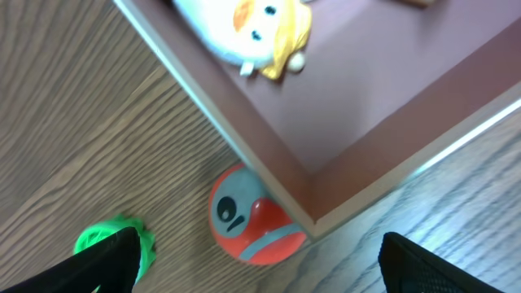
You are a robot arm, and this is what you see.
Give the distance from the end effector fingertips to the orange toy.
30 mm.

